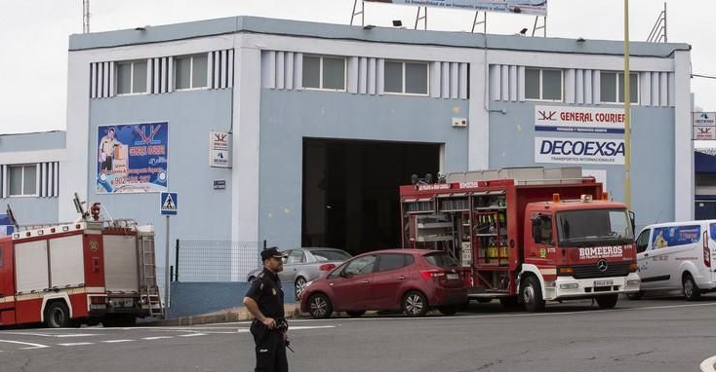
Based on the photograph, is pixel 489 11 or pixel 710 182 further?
pixel 710 182

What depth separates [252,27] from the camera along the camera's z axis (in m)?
36.1

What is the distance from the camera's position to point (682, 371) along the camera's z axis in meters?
13.4

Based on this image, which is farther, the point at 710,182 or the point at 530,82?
the point at 710,182

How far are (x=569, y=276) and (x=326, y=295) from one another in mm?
5469

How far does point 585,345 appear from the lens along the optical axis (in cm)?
1715

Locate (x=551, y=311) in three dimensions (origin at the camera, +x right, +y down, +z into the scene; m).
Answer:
(4.35, 2.82, 26.23)

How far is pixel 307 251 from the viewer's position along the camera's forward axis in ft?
104

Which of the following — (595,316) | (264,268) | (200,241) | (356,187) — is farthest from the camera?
(356,187)

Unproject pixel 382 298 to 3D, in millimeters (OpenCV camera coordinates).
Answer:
(542, 2454, 25442)

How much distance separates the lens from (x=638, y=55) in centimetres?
3918

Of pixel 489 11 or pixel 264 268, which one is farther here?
pixel 489 11

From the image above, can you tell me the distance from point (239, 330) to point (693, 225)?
11.3 metres

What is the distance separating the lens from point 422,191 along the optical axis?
2843 cm

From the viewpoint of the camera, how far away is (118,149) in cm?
3835

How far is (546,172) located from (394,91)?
485 inches

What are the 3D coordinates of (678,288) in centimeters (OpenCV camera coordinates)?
(781, 251, 2845)

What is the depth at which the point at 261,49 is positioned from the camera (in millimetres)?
36212

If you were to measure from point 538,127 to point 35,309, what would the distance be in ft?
59.5

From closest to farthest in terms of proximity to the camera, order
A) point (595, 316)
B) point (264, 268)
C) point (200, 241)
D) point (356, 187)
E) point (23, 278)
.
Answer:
point (264, 268), point (595, 316), point (23, 278), point (200, 241), point (356, 187)

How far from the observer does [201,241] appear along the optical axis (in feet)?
118

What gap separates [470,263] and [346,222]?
20.5m

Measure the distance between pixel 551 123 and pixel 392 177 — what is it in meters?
9.14
